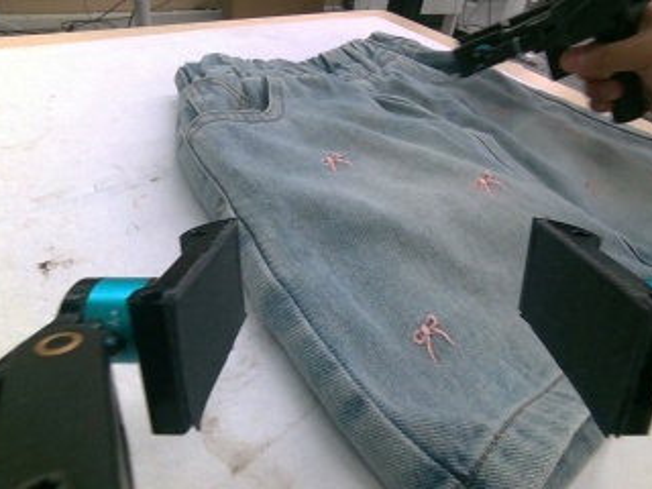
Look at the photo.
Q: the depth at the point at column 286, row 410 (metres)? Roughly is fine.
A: 0.16
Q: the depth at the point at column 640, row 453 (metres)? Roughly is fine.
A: 0.17
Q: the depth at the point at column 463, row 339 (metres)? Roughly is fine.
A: 0.18
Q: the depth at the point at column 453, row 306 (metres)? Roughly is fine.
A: 0.19
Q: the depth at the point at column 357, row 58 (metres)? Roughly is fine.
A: 0.38
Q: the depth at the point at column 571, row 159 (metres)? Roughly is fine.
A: 0.32
